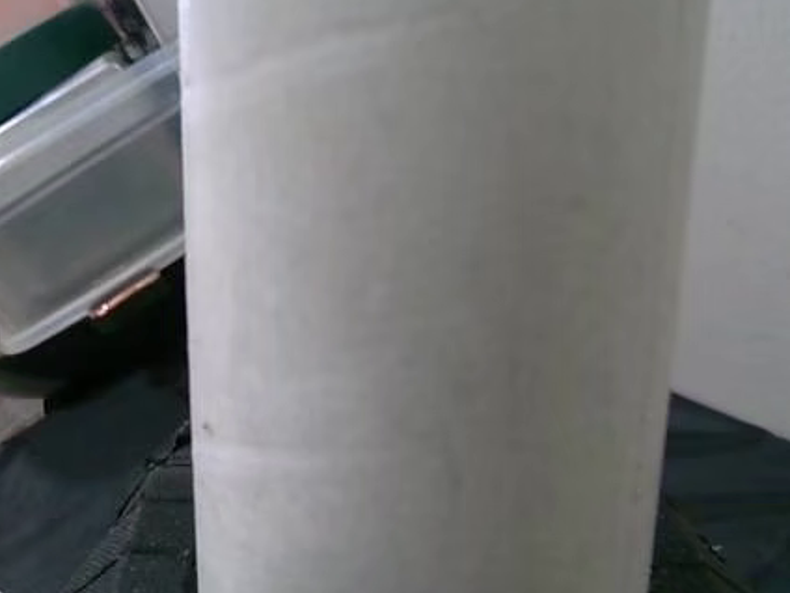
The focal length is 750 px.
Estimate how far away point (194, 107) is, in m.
0.061
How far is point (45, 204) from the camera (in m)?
0.630
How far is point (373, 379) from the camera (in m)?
0.055
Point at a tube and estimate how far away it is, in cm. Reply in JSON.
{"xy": [440, 116], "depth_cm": 5.1}
